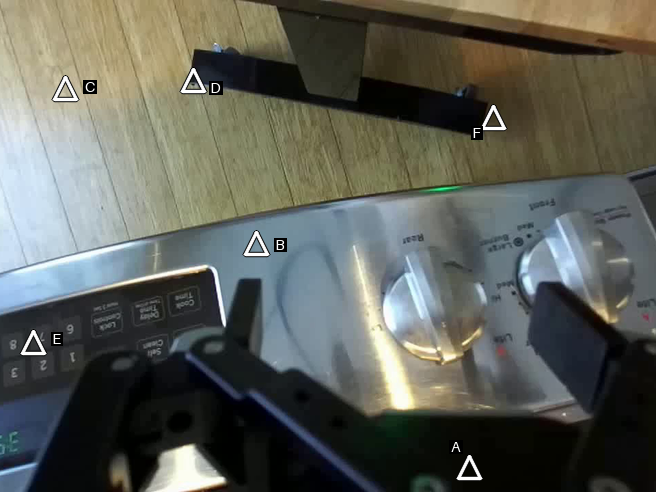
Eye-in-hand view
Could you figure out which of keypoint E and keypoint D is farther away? Keypoint D
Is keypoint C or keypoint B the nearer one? Keypoint B
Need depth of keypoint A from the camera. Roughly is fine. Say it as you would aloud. Eighty-six millimetres
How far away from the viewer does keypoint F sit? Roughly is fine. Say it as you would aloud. One thousand two hundred millimetres
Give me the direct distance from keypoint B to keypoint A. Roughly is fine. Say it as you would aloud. Two hundred fourteen millimetres
